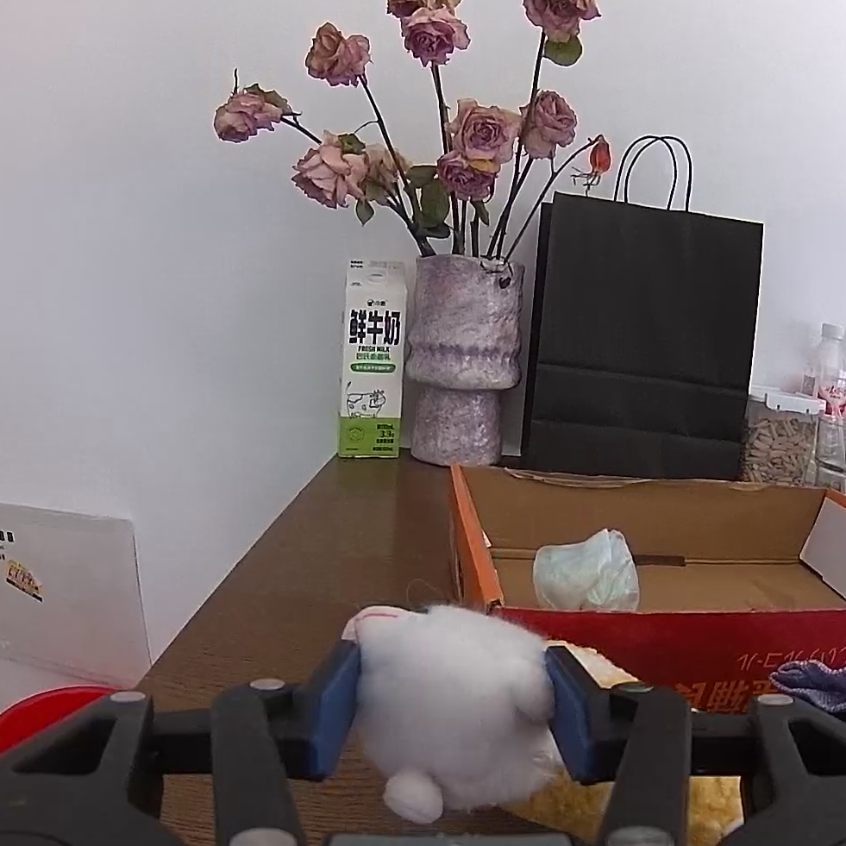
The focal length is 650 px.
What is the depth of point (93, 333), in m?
0.838
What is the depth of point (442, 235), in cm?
67.2
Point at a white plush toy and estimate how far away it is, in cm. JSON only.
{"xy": [456, 698], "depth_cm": 12.8}
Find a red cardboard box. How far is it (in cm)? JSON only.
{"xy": [753, 577], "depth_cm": 48.1}
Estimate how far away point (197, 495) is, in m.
0.902
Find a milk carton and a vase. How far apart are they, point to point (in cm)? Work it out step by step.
Milk carton: pixel (374, 293), depth ≈ 71.5 cm
Vase: pixel (466, 316), depth ≈ 69.0 cm
Offset across the image ≈ 11.1 cm
Depth offset = 71.5 - 69.0 = 2.5 cm
Total distance = √(offset across the image² + depth offset²) = √(11.1² + 2.5²) = 11.4 cm
